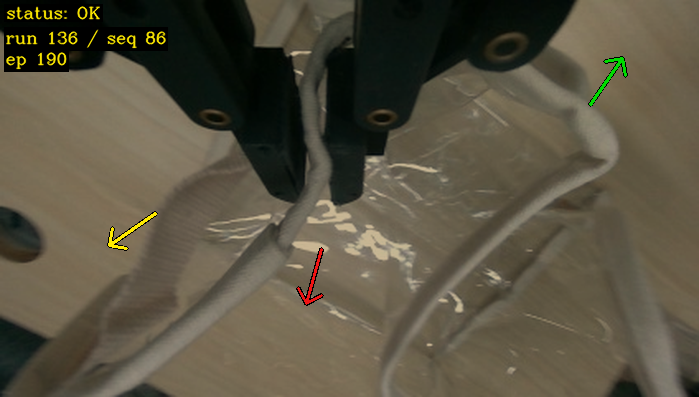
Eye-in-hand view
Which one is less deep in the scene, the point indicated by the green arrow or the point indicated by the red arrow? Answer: It looks like the point indicated by the green arrow is nearer.
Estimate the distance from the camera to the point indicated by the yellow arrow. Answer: The camera is 27.3 cm from the point indicated by the yellow arrow.
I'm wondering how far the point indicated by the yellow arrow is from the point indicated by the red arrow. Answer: I get 15.8 cm.
